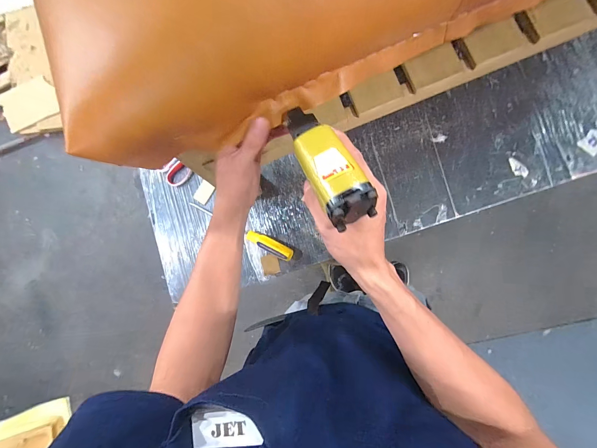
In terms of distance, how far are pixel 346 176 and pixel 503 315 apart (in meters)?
1.436

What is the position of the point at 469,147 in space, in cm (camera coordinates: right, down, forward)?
(36.4, -16.4, 61.1)

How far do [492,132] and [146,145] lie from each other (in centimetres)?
65.8

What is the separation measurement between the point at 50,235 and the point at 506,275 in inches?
93.17

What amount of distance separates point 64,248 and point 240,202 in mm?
1780

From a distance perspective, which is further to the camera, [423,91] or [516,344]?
[516,344]

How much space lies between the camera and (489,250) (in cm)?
125.0

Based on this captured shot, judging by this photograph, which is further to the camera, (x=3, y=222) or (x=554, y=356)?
(x=3, y=222)

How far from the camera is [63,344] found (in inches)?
62.66

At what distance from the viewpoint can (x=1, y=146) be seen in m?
1.665

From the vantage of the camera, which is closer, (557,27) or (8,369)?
(557,27)

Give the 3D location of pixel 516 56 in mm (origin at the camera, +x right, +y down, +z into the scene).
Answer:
(367, -282, 482)

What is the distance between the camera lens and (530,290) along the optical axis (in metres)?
1.252

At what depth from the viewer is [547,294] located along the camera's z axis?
1248mm

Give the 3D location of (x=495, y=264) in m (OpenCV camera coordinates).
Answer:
(0.866, 0.178, 1.258)

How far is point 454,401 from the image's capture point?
0.292 meters

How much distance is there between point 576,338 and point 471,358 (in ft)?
4.691

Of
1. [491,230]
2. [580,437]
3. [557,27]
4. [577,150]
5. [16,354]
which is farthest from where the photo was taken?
[16,354]

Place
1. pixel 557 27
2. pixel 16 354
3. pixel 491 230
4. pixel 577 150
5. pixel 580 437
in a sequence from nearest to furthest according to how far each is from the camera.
pixel 557 27
pixel 577 150
pixel 491 230
pixel 580 437
pixel 16 354

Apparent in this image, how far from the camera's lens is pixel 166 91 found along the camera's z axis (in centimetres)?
28.8

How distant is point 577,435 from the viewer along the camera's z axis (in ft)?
4.741

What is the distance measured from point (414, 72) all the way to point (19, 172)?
7.138 feet

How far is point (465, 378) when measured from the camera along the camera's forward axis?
0.291m
